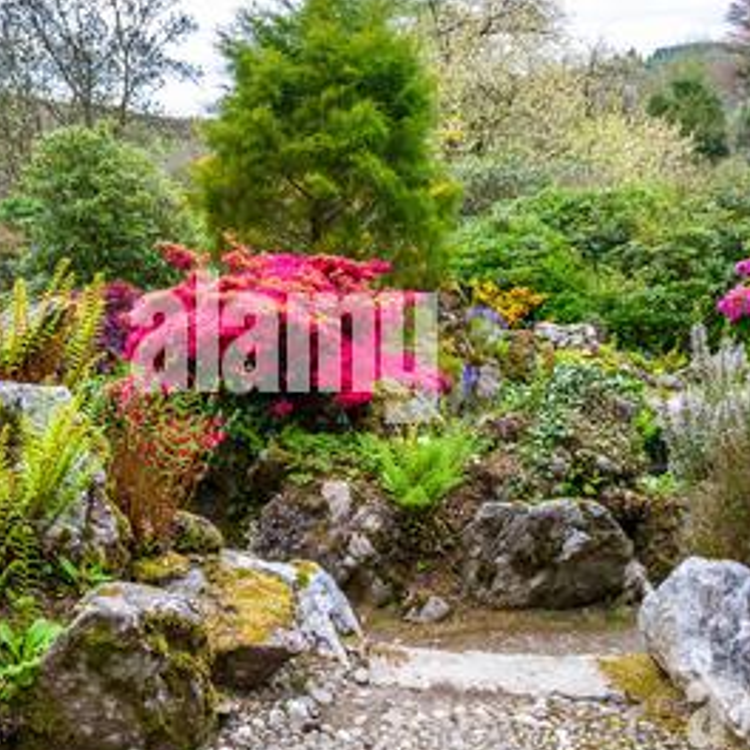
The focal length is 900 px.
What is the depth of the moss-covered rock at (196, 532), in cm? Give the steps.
Opposite edges: (173, 538), (224, 538)
Real size ≈ 22.7 cm
Size in pixels = 224 − 173 = 51 px
Distance from the camera = focal length × real size ÷ size in pixels = 900 × 22.7 ÷ 51 = 400.6 cm
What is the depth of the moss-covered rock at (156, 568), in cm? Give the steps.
Opposite edges: (130, 575), (189, 563)
Real size ≈ 24.0 cm
Size in pixels = √((189 − 130)² + (575 − 563)²) = 60 px
Distance from the camera = focal length × real size ÷ size in pixels = 900 × 24.0 ÷ 60 = 360.0 cm
